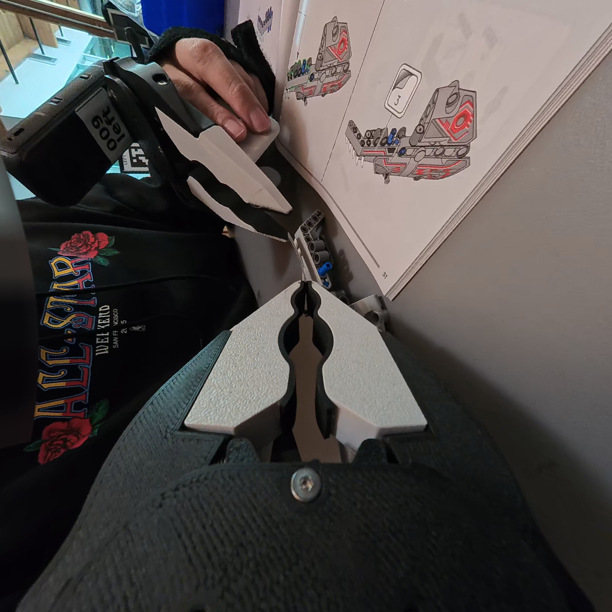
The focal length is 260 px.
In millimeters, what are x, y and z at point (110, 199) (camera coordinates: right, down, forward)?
(-286, -156, 376)

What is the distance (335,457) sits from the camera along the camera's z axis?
21.1 cm

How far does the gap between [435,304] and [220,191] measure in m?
0.170

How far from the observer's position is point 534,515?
0.086 meters

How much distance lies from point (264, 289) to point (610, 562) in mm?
320

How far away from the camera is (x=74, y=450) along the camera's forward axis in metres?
0.242

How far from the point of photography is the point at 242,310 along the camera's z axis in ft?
1.285

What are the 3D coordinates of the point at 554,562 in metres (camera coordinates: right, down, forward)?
(0.042, 0.043, 0.043)

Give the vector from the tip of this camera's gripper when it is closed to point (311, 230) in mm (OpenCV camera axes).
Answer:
(4, -37, 22)

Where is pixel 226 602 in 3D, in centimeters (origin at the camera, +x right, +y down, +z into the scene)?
(-1.1, 4.3, 3.7)

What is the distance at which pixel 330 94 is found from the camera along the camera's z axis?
159mm

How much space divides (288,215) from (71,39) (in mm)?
6920

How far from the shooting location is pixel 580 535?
7.6 cm

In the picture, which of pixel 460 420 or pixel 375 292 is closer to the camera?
pixel 460 420

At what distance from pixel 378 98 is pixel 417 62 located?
0.90 inches

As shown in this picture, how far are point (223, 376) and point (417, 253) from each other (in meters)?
0.096

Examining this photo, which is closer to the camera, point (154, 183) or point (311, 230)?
point (311, 230)

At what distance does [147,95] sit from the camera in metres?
0.154

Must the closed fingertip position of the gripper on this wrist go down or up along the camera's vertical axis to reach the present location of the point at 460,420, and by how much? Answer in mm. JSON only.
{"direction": "down", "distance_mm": 44}

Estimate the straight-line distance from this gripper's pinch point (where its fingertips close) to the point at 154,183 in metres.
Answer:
0.384

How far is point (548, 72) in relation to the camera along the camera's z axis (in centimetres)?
7.1

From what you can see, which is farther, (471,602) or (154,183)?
(154,183)

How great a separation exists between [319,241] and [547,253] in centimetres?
11.0

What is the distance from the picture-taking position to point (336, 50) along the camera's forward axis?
0.149 m

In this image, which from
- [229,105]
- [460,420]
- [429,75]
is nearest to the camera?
[460,420]

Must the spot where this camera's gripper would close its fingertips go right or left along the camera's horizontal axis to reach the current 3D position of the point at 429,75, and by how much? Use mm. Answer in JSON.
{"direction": "right", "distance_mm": 49}

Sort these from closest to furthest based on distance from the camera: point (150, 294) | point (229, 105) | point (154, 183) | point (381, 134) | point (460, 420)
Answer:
point (460, 420), point (381, 134), point (229, 105), point (150, 294), point (154, 183)
